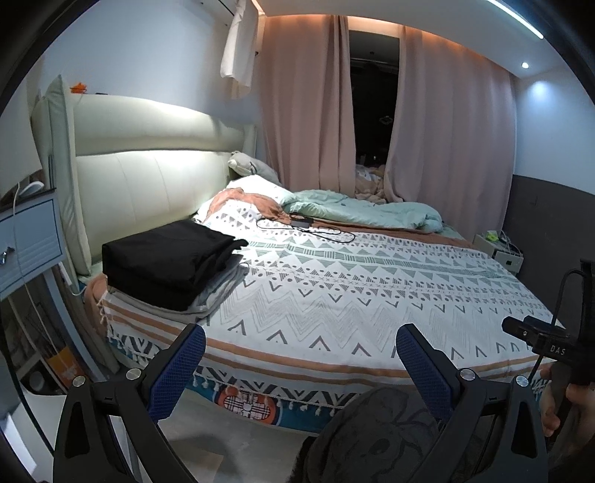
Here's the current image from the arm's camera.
Give an estimate of the distance between the point at (190,125) and the point at (171,264). [centimeters] Answer: Roughly 100.2 cm in a straight line.
Which object has the greater depth, the point at (182,294) or the point at (190,125)? Answer: Looks like the point at (190,125).
Let me know the depth of the point at (171,264). [centimeters] Answer: About 40.2 cm from the camera.
What depth would a depth sensor at the camera report for the point at (305,286)? [centimeters] Answer: Roughly 60.3 cm.
How far does the camera sit from the point at (257,251)? [centimeters] Answer: Depth: 81.2 cm.
Between the point at (305,286) and the point at (257,251), how far is it? [centimeters] Answer: Around 28.5 cm.
Depth of the point at (305,163) from the viewer? [centimeters] Answer: Roughly 175.2 cm from the viewpoint.
I'd like the distance from the camera to the point at (318,191). [centimeters] Answer: Roughly 163.2 cm from the viewpoint.
